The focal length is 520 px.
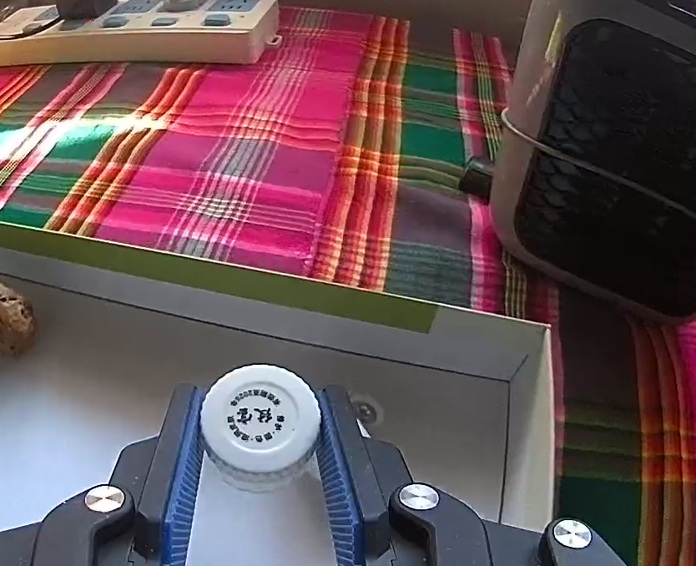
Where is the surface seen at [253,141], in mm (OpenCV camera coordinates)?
(-49, -75, 261)

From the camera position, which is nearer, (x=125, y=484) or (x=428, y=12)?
(x=125, y=484)

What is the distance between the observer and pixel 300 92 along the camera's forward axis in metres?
0.300

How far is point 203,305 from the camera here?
0.177 metres

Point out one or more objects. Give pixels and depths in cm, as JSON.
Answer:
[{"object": "box", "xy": [530, 438], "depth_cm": 14.3}, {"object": "loose walnut", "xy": [4, 317], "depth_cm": 14.8}, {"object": "grey fan heater", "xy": [651, 129], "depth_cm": 14.6}, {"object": "ribbed cap", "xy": [260, 421], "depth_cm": 10.9}]

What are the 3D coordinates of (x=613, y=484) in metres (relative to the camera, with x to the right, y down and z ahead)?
(0.098, 0.071, 0.158)

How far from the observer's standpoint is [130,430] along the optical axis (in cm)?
15.5

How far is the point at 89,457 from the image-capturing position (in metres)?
0.148

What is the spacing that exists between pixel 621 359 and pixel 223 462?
16.6 cm

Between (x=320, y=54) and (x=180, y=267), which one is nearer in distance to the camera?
(x=180, y=267)

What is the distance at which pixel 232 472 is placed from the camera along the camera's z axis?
0.105 metres

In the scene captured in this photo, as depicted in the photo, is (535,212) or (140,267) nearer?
(140,267)

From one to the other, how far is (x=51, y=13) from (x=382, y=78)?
0.938 ft

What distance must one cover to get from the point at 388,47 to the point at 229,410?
320 mm

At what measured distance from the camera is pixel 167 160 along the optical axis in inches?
9.67

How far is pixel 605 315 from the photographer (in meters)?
0.205

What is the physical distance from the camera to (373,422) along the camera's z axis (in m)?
0.166

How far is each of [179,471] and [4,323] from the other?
0.109m
